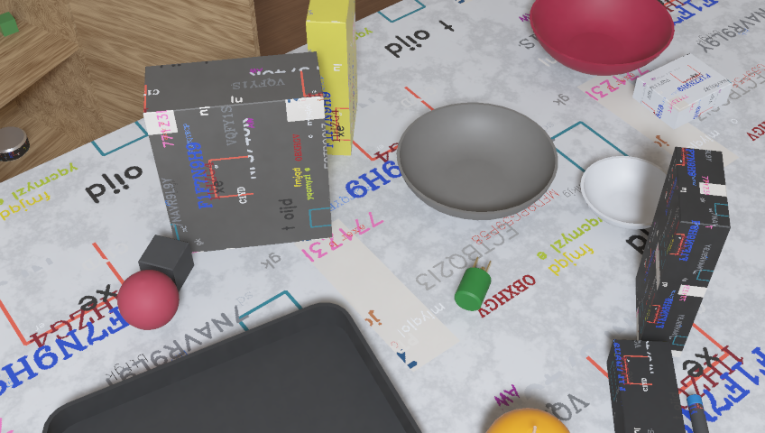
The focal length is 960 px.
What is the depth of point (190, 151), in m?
0.854
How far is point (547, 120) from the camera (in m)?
1.084
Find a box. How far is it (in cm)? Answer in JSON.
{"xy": [682, 247], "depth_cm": 76.2}
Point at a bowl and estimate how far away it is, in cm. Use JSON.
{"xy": [623, 190], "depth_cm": 100.3}
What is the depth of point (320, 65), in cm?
95.6
